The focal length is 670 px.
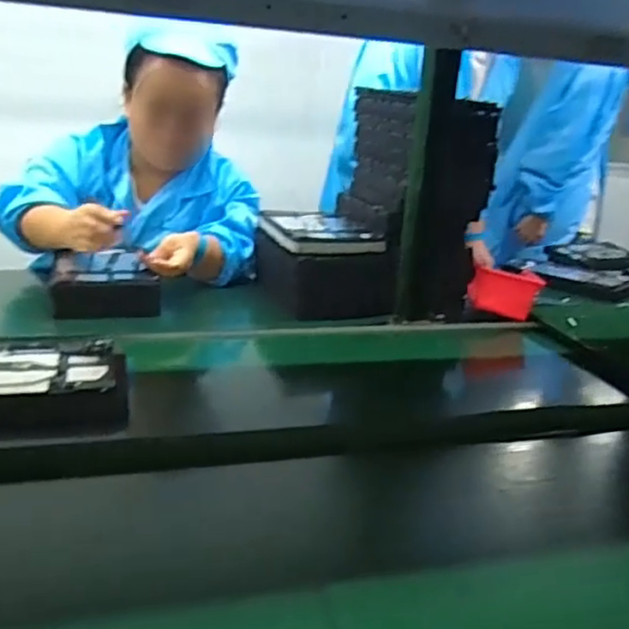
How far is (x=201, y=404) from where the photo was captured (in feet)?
4.58

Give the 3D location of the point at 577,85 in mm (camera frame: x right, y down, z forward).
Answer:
(769, -671, 1955)

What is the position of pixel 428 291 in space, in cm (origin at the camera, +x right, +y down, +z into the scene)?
(18.5, -3.7, 107.7)

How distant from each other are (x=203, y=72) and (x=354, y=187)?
33.9 cm

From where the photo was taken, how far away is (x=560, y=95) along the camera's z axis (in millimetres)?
1978

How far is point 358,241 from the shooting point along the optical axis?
1.05 metres

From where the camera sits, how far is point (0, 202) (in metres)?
1.13

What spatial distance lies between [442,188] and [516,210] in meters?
1.23

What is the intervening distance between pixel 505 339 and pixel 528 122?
115.3 cm

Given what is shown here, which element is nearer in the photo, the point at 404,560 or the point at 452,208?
the point at 452,208

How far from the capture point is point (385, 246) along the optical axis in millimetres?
1059

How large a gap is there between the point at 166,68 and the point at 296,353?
1.679 feet

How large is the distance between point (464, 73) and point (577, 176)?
2.636ft

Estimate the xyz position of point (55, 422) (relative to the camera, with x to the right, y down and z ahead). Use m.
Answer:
(-0.273, 0.113, 0.703)

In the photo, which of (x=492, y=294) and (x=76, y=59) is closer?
(x=492, y=294)

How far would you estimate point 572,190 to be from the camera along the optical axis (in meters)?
2.11

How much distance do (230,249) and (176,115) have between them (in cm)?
24.5

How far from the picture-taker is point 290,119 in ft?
8.02

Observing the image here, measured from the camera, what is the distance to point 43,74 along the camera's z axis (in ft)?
7.94

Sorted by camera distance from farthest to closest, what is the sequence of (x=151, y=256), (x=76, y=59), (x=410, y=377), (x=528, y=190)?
(x=76, y=59)
(x=528, y=190)
(x=410, y=377)
(x=151, y=256)

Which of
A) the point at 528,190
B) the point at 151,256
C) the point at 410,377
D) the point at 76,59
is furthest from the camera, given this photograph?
the point at 76,59

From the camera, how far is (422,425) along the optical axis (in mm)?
1205

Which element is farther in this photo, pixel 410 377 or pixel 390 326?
pixel 410 377
